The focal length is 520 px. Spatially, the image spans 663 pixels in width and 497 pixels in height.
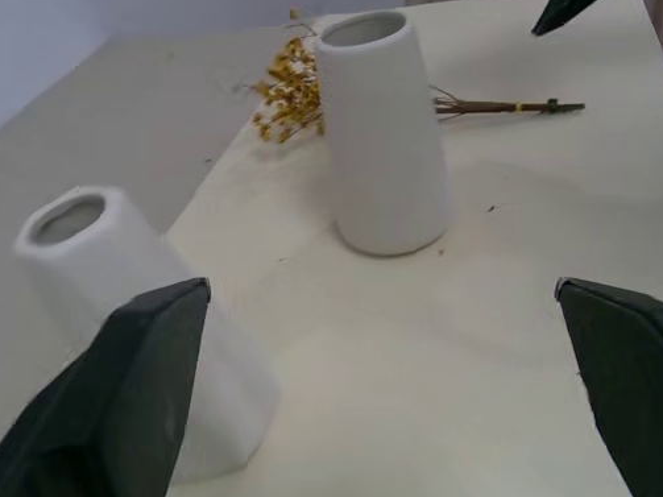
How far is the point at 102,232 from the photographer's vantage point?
18.0 cm

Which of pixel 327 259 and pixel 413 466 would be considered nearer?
pixel 413 466

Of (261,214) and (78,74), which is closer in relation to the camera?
(261,214)

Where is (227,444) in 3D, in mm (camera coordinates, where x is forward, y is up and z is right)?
(248, -94, -50)

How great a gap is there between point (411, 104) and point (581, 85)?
0.800 ft

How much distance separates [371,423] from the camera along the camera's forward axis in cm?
26.1

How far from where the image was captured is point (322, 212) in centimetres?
40.0

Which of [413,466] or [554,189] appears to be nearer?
[413,466]

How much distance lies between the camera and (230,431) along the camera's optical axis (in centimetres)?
24.5

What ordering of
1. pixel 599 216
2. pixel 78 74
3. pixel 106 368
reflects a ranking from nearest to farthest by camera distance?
1. pixel 106 368
2. pixel 599 216
3. pixel 78 74

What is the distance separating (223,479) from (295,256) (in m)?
0.160

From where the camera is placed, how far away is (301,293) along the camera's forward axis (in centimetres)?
34.2

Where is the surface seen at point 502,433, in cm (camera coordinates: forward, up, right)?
(24.1, -8.6, 8.0)

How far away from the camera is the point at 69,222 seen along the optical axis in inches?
7.87

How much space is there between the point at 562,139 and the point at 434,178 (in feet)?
0.473

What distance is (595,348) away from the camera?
89 millimetres

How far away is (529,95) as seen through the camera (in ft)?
1.498

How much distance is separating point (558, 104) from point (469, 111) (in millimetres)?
70

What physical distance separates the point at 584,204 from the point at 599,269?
0.060 m

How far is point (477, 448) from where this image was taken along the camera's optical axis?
9.37 inches

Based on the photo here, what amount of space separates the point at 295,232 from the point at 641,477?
0.326 meters

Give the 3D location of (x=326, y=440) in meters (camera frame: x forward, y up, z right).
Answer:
(0.259, -0.097, -0.003)

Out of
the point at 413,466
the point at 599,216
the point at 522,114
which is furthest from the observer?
the point at 522,114
